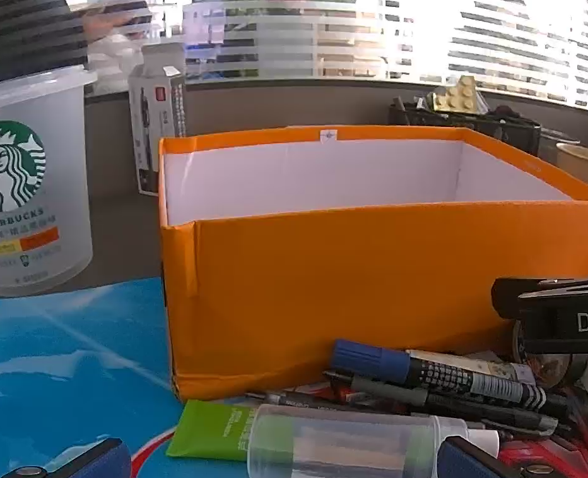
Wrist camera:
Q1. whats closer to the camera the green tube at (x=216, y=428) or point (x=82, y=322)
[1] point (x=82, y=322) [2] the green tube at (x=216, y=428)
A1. [2]

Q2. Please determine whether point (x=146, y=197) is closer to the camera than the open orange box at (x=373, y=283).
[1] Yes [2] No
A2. [2]

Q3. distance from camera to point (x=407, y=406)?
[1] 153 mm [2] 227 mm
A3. [2]

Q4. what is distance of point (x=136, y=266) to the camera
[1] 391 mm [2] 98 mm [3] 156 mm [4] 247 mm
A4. [1]

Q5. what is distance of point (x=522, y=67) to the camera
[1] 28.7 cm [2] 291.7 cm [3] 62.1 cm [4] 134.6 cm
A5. [3]

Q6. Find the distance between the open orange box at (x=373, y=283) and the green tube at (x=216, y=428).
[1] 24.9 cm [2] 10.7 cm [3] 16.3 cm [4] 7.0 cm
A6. [2]

